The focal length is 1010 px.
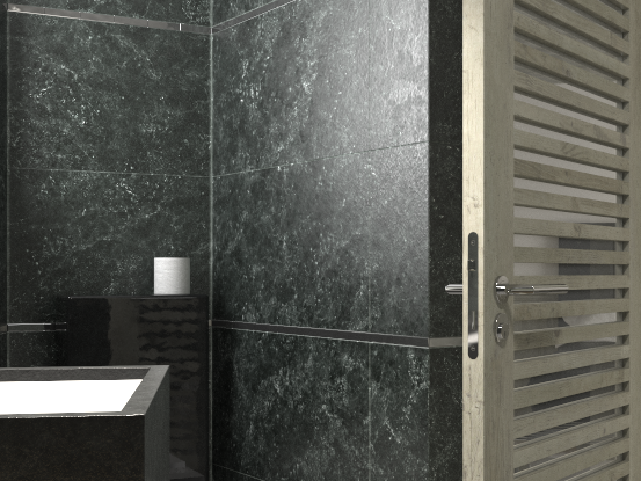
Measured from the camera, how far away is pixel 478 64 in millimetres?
2135

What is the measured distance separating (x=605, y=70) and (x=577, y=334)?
738mm

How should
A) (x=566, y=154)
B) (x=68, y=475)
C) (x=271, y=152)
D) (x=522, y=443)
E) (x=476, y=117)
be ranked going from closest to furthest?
(x=68, y=475)
(x=476, y=117)
(x=522, y=443)
(x=566, y=154)
(x=271, y=152)

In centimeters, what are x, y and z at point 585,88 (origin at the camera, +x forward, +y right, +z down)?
(261, 69, -40)

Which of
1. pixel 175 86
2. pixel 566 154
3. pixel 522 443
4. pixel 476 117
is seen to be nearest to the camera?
pixel 476 117

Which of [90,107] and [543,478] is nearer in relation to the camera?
[543,478]

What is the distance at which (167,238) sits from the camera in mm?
3880

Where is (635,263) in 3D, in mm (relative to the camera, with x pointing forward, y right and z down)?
(2834, 902, 66)

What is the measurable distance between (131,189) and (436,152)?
4.69ft

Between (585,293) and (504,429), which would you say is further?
(585,293)

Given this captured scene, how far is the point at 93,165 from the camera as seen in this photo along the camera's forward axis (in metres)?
3.78

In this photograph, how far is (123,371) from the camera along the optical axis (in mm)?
2245

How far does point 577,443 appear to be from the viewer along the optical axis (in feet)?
8.18

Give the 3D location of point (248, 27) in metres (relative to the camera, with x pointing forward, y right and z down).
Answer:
(3.72, -0.25, -0.77)

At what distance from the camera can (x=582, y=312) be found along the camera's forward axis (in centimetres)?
252

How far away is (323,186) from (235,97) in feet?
2.31

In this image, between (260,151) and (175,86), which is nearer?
(260,151)

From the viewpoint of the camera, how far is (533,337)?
2.30 metres

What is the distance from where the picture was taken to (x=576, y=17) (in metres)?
2.52

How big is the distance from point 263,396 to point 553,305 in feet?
4.83

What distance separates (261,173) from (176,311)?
574mm

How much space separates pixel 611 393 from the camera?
2.73m

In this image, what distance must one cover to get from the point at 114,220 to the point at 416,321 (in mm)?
1431
